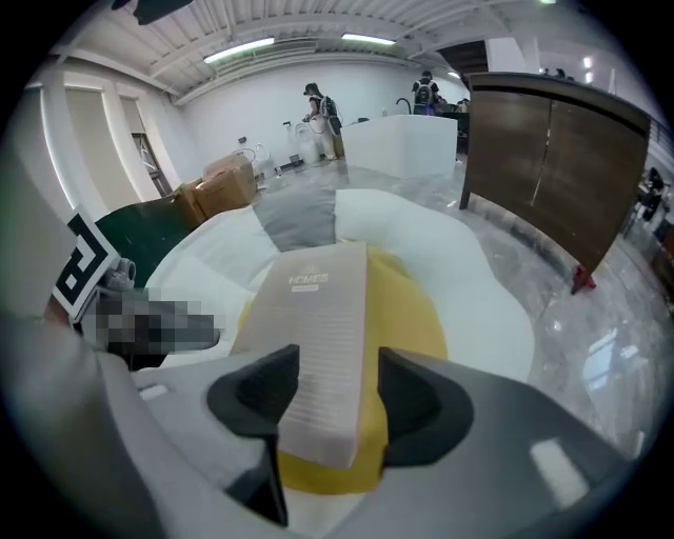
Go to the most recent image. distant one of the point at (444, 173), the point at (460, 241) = The point at (444, 173).
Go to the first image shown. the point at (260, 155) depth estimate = 112.1 inches.
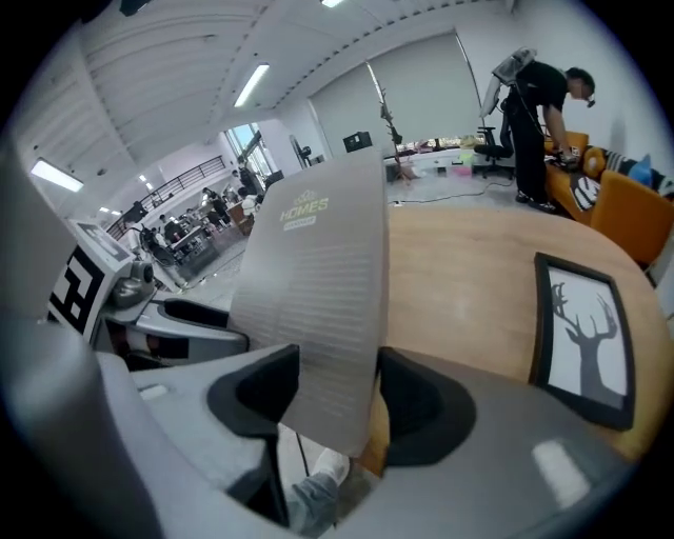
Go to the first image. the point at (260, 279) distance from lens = 13.8 inches.
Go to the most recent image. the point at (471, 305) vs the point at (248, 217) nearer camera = The point at (471, 305).
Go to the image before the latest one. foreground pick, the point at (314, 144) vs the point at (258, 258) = The point at (258, 258).
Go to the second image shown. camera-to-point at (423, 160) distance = 93.7 inches.
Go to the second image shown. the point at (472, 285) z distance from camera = 7.5 inches.
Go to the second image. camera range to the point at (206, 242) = 117.8 inches.
